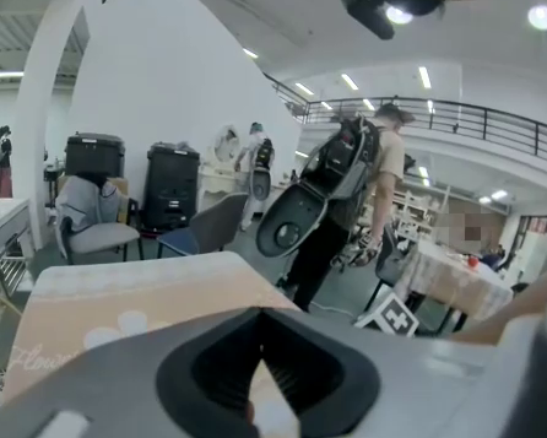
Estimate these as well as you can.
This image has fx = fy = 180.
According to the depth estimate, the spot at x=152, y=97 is one hundred eighty centimetres from the camera.
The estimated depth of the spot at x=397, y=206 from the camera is four hundred ninety centimetres.
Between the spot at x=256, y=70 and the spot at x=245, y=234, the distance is two hundred eighty centimetres.
